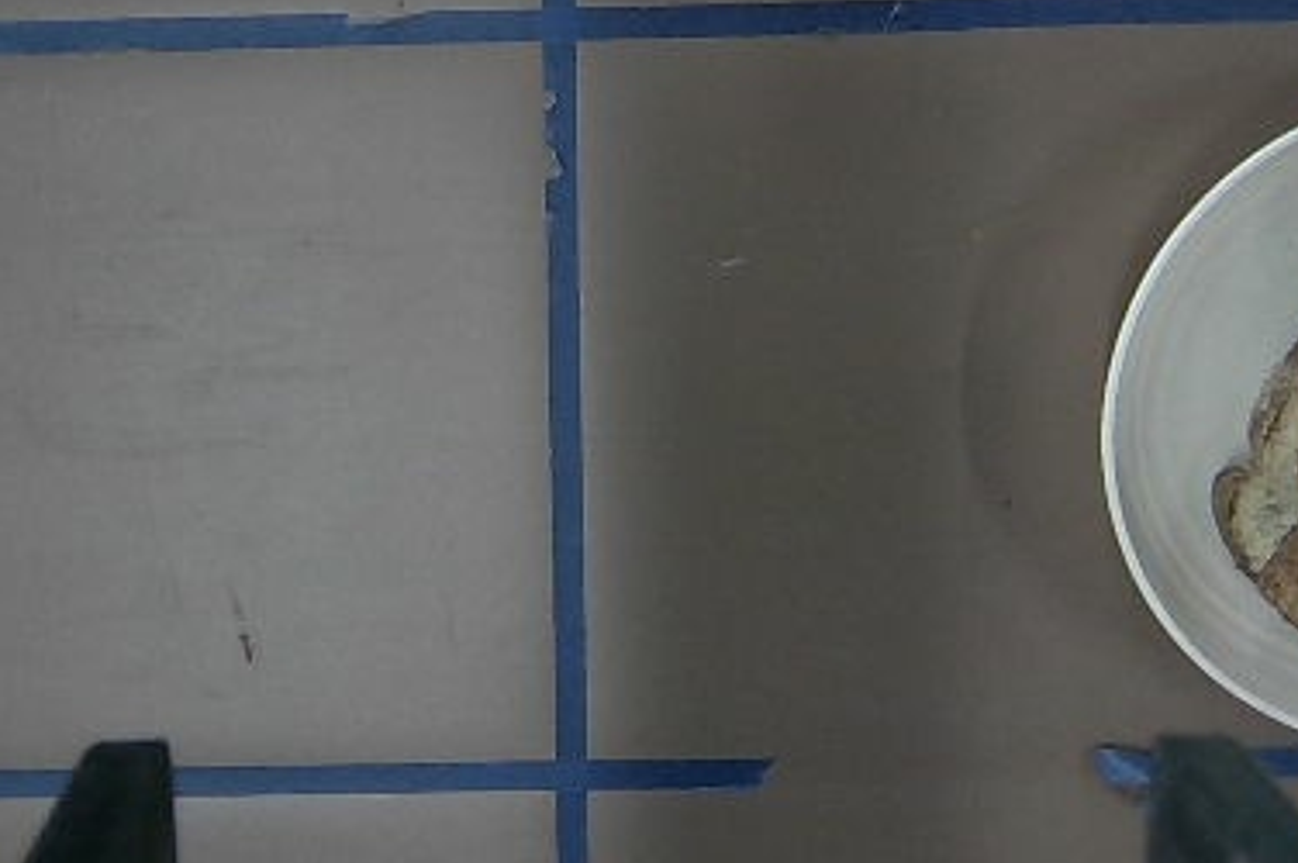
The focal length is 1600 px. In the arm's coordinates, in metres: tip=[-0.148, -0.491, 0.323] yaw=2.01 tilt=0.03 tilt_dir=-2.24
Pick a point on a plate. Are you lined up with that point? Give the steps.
Plate: at (1261, 250)
Going straight down, the gripper lands at: (588, 301)
Gap right in the image ≈ 0.203 m
Gap up in the image ≈ 0.013 m
Image right, in the arm's axes = (cos(yaw), sin(yaw)) = (cos(2.01), sin(2.01)) = (-0.425, 0.905)
Image up, in the arm's axes = (-sin(yaw), cos(yaw)) = (-0.905, -0.425)
Move = gap right * image right + gap up * image up = 0.203 * (-0.425, 0.905) + 0.013 * (-0.905, -0.425) = (-0.098, 0.178) m
Goal = tip + move = (-0.148, -0.491) + (-0.098, 0.178) = (-0.246, -0.313) m
Distance to move = sqrt((-0.098)^2 + 0.178^2) = 0.203 m
Lined up (within 0.02 m)? 0.203 >= 0.02, so no
